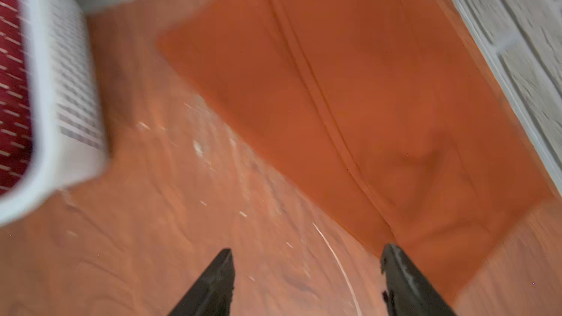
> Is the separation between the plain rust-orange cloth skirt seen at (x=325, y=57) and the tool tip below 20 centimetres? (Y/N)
N.
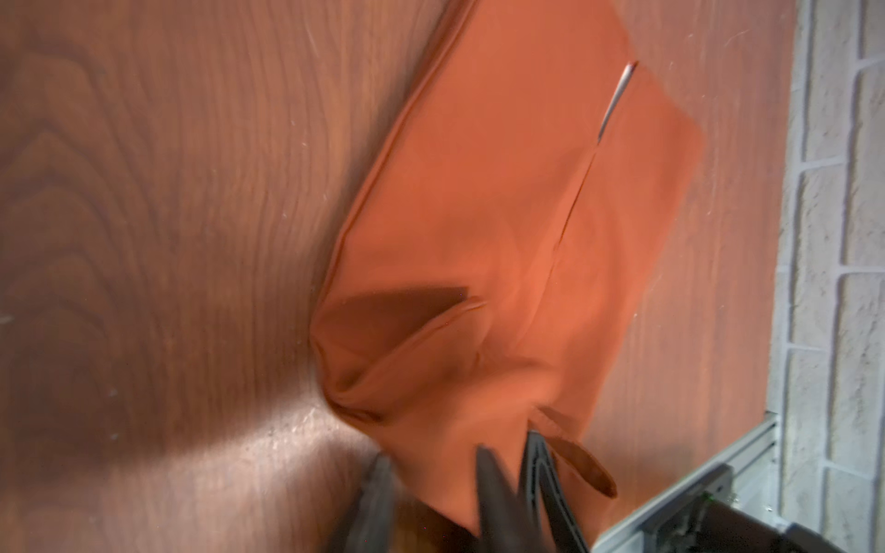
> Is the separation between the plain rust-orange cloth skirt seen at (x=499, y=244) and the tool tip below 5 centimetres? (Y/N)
N.
